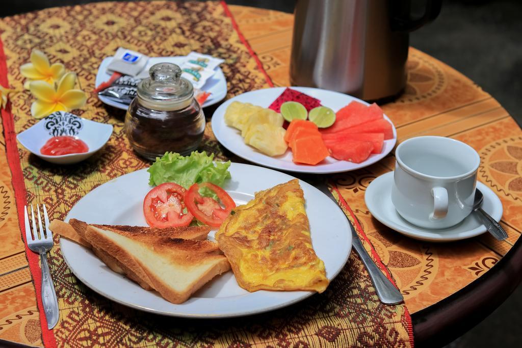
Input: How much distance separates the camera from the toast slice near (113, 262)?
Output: about 75.3 centimetres
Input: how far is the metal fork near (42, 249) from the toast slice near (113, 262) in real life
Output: about 9.2 centimetres
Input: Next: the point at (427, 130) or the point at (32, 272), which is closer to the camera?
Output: the point at (32, 272)
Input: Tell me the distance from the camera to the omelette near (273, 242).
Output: about 77.9 centimetres
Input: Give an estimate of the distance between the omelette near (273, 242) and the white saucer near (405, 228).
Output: about 14.4 centimetres
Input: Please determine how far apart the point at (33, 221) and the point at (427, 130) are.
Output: about 50.9 centimetres
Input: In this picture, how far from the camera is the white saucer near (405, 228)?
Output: about 83.3 centimetres
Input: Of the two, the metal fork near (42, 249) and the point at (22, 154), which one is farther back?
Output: the point at (22, 154)
